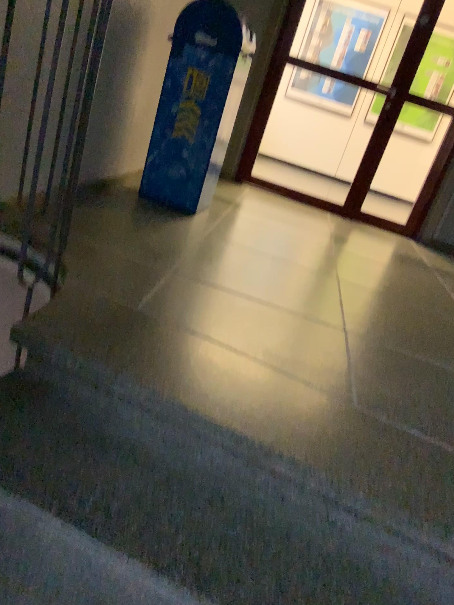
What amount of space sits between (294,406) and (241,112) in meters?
3.47

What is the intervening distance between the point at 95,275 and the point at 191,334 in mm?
459

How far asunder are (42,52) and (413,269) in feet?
8.55

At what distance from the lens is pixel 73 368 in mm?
1342

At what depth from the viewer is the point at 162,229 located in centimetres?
255

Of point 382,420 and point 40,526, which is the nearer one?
point 40,526

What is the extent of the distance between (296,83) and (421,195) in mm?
1420

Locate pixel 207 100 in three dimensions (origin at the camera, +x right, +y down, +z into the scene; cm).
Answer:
(-10, -110, 275)

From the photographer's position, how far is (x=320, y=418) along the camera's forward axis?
1376mm

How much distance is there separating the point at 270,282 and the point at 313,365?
0.69 metres

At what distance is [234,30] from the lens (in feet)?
8.57

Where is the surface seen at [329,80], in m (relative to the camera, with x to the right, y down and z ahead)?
(0.85, -1.83, 4.18)

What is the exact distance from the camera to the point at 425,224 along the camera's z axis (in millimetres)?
4399

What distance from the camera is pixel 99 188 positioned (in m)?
2.85

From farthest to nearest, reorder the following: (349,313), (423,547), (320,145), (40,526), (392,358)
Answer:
(320,145) > (349,313) > (392,358) > (423,547) > (40,526)

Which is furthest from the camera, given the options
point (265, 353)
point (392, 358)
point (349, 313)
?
point (349, 313)

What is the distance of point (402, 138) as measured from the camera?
4243 mm

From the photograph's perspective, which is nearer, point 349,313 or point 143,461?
point 143,461

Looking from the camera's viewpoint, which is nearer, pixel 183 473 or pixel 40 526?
pixel 40 526

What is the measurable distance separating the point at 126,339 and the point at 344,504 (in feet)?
2.36

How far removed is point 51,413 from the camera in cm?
132

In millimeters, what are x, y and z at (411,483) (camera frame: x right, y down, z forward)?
(442, 433, 1232)

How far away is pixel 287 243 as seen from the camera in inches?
118
